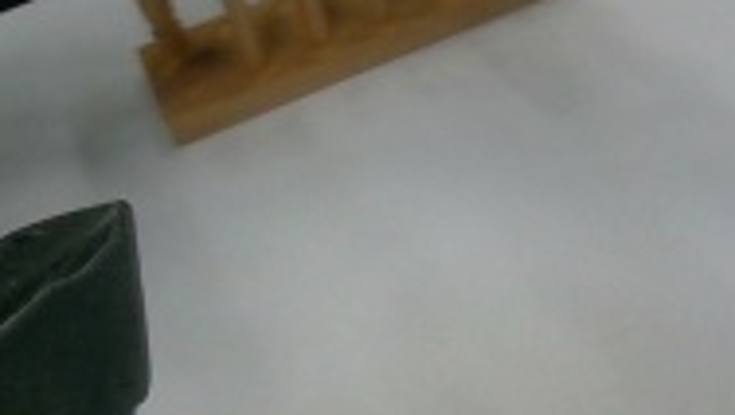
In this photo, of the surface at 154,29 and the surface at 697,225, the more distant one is the surface at 154,29.
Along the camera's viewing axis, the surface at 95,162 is 38.3 centimeters out.
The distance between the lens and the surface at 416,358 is 27.1 centimeters.
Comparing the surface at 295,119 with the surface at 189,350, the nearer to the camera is the surface at 189,350.
